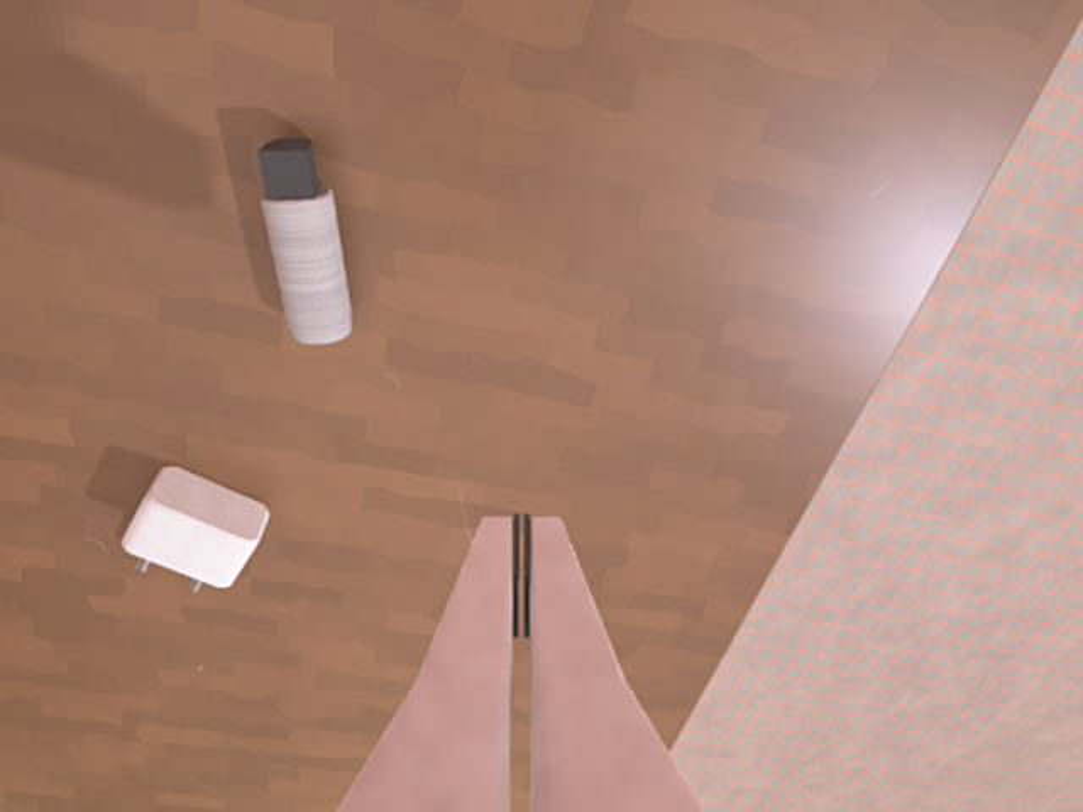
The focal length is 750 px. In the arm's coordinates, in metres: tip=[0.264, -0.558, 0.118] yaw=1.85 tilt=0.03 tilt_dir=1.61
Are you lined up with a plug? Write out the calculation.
Plug: pixel (305, 242)
Going straight down, the gripper lands at: (513, 326)
Offset right in the picture ≈ -0.056 m
Offset up in the picture ≈ 0.034 m
Picture right, in the arm's axes = (cos(yaw), sin(yaw)) = (cos(1.85), sin(1.85)) = (-0.276, 0.961)
Picture up, in the arm's axes = (-sin(yaw), cos(yaw)) = (-0.961, -0.276)
Move = offset right * picture right + offset up * picture up = -0.056 * (-0.276, 0.961) + 0.034 * (-0.961, -0.276) = (-0.017, -0.063) m
New position = tip + move = (0.264, -0.558) + (-0.017, -0.063) = (0.247, -0.621) m
Length of the move = sqrt((-0.017)^2 + (-0.063)^2) = 0.065 m
Lined up (within 0.02 m)? 0.065 >= 0.02, so no
